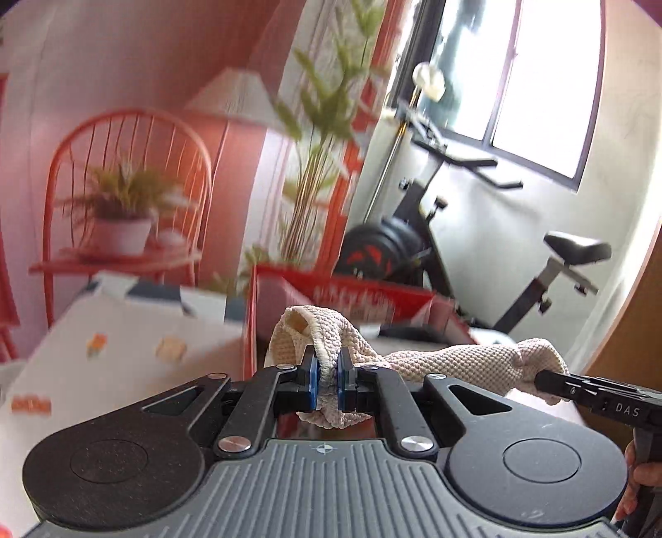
> How far does pixel <403, 170> sit from pixel <258, 46> in metres?
The 3D distance between pixel <258, 46> and pixel <403, 170> comes to 1.04 m.
> What is the Euclidean distance between pixel <369, 207> and pixel <308, 280> in metres?
Pixel <369, 207> and pixel <308, 280> are 1.18 m apart.
> How far into the scene is pixel <369, 207>, counting from the camera in metres?
Along the camera's viewing axis, pixel <369, 207> is 1.54 m out.
> I'd like the distance from the camera to pixel <258, 46>. (in metres)
Pixel <258, 46> appears at a camera distance of 0.56 m.
> Guess how far pixel <469, 94> is from the lens. (in metres)
Pixel <469, 94> sits 1.28 m from the camera.
> For this image, is the camera closer to pixel <403, 170> or not, when compared with pixel <308, 280>? Answer yes or no.
No.
